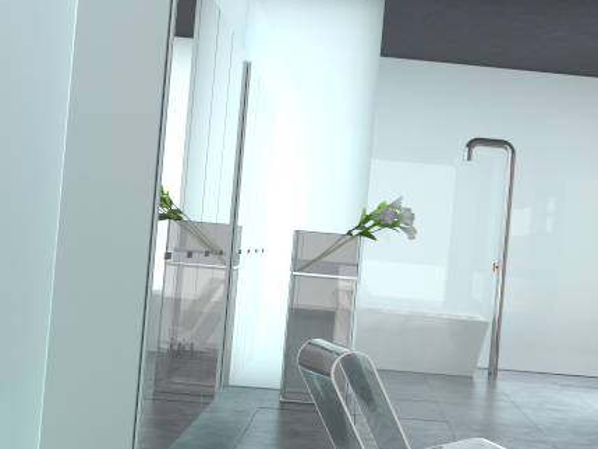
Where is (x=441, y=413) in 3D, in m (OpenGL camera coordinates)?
(1.24, -1.66, -10.73)

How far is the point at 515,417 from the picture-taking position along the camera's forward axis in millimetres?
10801

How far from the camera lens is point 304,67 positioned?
1162cm

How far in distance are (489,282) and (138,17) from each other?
35.1 feet

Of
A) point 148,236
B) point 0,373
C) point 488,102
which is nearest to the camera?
point 0,373

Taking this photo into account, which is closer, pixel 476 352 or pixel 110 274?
pixel 110 274

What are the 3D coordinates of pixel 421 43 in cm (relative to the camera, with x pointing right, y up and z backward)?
(142, 209, -1426)

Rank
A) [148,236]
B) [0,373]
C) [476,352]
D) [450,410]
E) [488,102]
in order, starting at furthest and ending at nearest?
[488,102] → [476,352] → [450,410] → [148,236] → [0,373]

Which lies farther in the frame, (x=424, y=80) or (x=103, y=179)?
(x=424, y=80)

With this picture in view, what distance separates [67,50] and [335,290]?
5.96 metres

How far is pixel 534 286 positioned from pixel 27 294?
36.9 ft

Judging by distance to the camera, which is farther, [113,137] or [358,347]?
[358,347]

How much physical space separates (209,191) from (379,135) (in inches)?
348

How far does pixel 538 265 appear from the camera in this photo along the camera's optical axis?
1529 cm

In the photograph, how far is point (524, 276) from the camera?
15289 mm

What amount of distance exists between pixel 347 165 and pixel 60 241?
6613 mm

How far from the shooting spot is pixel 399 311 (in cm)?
1443

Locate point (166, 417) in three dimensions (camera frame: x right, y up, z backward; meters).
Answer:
(-0.61, -0.90, -5.85)

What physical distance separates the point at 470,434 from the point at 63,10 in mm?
5718

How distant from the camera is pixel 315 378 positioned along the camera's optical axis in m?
6.59

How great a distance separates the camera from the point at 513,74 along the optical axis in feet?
50.3

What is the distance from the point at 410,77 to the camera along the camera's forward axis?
50.5 ft

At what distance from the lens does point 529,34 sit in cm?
1293
